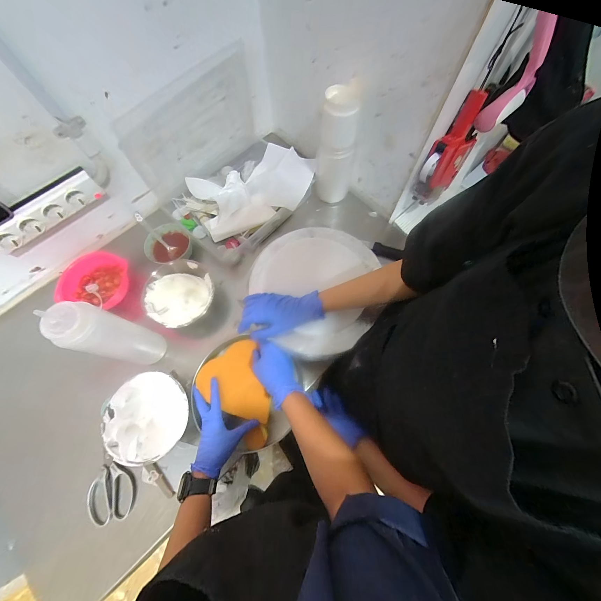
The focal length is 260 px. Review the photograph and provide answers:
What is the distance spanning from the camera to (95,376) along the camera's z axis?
0.621m

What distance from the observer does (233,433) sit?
49.4 centimetres

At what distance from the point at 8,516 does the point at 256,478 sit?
2.585 feet

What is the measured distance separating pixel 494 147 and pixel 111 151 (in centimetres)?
133.9

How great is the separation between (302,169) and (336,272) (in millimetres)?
346

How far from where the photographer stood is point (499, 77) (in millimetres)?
526

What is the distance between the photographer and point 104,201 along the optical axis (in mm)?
642

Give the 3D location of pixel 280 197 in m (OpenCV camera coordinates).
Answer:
(-0.055, -0.288, 0.732)

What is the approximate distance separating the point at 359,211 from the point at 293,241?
29.2 centimetres

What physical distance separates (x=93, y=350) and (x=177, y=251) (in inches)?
13.04

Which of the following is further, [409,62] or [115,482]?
[115,482]

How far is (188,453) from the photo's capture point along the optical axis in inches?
21.93

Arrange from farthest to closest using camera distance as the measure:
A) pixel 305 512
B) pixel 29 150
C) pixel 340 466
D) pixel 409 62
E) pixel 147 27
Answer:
1. pixel 147 27
2. pixel 29 150
3. pixel 409 62
4. pixel 340 466
5. pixel 305 512

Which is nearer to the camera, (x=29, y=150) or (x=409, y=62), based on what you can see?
(x=409, y=62)

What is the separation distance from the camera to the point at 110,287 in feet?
2.200

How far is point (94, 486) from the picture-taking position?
52.8 centimetres

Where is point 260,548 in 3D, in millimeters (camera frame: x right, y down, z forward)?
(-40, 250, 264)

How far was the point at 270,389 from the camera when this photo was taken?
0.470m

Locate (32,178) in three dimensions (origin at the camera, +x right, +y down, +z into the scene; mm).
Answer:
(-545, -248, 534)

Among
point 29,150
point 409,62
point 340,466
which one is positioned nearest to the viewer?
point 340,466

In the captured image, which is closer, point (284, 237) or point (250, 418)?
point (250, 418)

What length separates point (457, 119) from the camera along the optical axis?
20.59 inches

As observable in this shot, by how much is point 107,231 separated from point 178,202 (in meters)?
0.206
